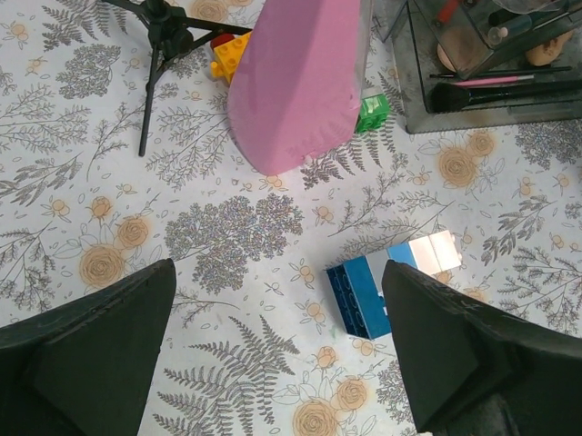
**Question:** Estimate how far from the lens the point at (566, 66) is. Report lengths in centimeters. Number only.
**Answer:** 45.1

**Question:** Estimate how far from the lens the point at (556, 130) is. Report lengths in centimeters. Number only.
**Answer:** 44.0

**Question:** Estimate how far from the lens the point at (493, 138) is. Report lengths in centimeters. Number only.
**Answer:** 42.8

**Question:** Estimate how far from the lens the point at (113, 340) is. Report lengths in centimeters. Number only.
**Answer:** 9.6

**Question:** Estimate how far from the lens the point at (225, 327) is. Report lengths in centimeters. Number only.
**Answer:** 35.2

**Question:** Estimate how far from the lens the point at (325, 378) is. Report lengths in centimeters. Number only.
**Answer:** 35.2

